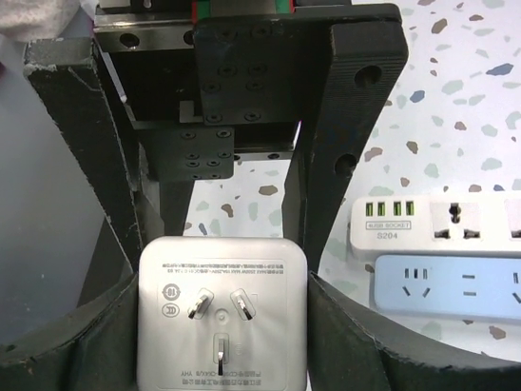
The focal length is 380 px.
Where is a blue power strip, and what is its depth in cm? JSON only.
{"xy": [462, 287], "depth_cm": 27.0}
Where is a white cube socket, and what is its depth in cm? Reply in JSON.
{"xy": [223, 300], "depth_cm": 12.1}
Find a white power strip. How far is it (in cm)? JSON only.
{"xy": [445, 224], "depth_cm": 28.7}
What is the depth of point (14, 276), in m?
0.47
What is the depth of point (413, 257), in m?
0.29
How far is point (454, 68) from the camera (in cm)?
36.9
